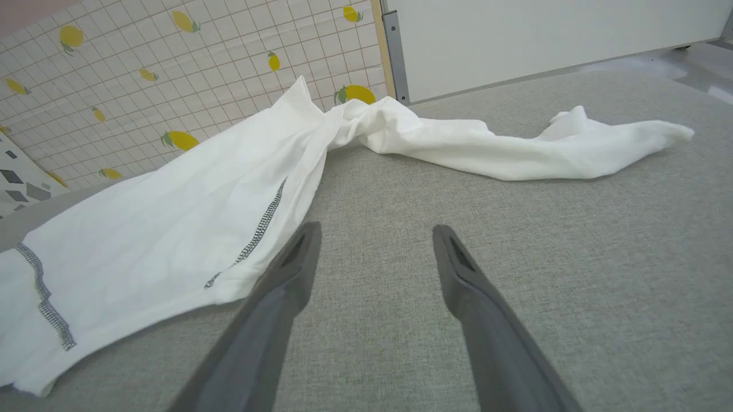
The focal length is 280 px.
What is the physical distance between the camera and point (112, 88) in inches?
31.10

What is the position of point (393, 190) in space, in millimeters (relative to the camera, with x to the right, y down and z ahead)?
(21, -10, 221)

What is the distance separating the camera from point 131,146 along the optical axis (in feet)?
3.00

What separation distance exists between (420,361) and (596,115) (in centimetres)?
27.2

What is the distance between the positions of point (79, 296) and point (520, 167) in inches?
13.91

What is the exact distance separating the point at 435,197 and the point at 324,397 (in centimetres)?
14.0

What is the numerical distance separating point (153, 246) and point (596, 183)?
1.111 ft

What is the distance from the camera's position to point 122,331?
0.18 m

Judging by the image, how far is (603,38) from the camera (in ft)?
2.94

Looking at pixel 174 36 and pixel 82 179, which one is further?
pixel 82 179

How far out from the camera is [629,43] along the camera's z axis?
0.91 meters

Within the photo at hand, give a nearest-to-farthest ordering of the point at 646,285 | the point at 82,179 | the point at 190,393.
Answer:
the point at 190,393 → the point at 646,285 → the point at 82,179

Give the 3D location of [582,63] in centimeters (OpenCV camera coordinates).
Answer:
(74.5, -48.4, 94.4)

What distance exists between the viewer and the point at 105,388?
6.06 inches

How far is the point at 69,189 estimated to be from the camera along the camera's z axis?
1.00m

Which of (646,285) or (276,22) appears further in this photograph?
(276,22)

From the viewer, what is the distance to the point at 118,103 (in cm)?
81.9

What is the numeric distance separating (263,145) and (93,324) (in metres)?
0.21

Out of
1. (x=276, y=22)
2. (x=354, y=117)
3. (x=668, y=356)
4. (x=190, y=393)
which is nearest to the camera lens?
(x=190, y=393)

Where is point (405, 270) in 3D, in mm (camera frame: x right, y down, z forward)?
(23, 39, 166)

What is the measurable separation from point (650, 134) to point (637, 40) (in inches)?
44.03

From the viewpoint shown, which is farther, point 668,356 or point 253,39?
point 253,39

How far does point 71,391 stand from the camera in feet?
0.52
